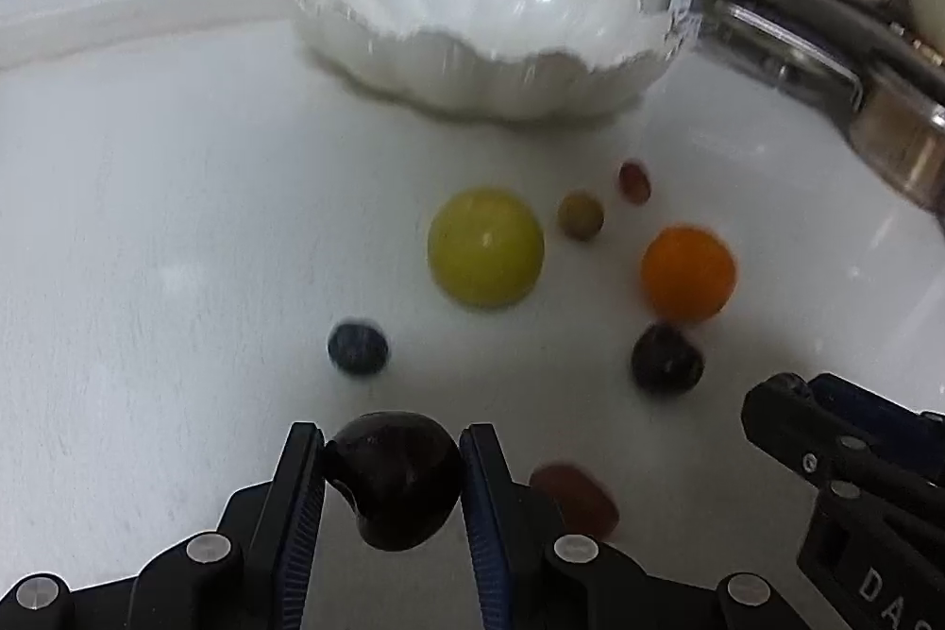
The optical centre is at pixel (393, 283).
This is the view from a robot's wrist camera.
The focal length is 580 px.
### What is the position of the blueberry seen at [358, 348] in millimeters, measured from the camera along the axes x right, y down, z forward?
-12, 20, 208

